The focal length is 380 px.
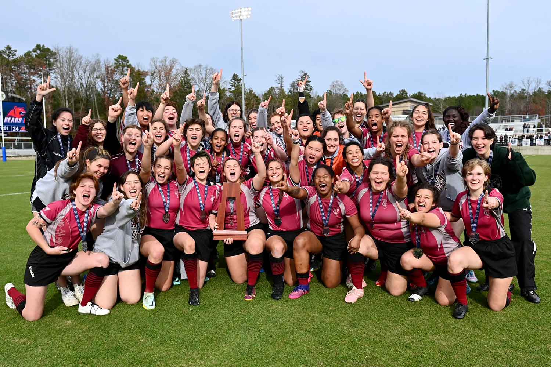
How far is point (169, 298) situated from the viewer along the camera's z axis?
13.1ft

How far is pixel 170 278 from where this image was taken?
169 inches

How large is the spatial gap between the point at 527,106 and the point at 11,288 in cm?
8566

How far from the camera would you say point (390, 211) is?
3973mm

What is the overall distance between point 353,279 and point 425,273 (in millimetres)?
930

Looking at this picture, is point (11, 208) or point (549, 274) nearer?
point (549, 274)

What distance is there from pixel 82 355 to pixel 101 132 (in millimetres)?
2461

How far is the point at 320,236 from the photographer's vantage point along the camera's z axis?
4336 mm

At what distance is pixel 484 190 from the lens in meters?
3.61

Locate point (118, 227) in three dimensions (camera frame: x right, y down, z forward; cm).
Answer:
(-158, 45, 383)

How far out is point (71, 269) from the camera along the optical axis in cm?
366

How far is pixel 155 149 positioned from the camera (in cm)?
480

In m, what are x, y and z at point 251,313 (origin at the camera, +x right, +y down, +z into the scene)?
(-0.23, 1.23, 3.62)

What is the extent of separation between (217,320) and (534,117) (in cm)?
6002

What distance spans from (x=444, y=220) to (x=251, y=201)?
6.86 ft

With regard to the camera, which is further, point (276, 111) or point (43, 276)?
point (276, 111)

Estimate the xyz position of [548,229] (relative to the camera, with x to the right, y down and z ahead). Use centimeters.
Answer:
(470, 79, 656)

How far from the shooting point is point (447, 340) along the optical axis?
3.07 metres

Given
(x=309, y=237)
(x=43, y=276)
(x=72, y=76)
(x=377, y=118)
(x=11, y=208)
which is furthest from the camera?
(x=72, y=76)

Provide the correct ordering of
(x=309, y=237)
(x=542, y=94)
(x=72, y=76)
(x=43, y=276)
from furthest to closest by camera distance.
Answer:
(x=542, y=94) → (x=72, y=76) → (x=309, y=237) → (x=43, y=276)

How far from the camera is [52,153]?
4.29m

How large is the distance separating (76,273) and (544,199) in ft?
34.9
